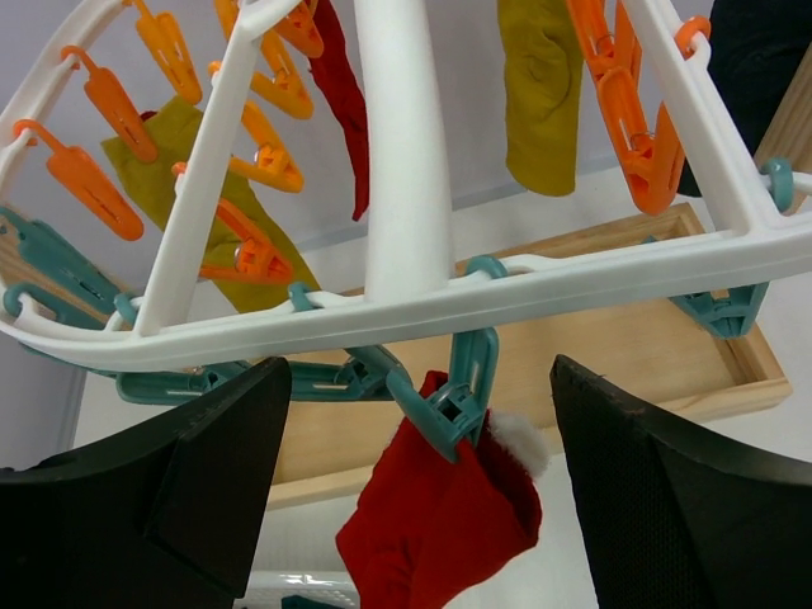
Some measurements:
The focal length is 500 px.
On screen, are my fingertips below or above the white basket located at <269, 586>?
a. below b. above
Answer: b
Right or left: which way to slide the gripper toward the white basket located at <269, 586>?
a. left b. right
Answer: a
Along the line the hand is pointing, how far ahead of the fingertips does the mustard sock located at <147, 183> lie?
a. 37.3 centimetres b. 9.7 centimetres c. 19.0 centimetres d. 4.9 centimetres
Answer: c
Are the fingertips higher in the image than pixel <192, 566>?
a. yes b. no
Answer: a
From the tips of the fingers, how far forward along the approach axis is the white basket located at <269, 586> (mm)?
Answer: 7 millimetres
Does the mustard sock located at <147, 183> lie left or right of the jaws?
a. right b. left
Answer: b
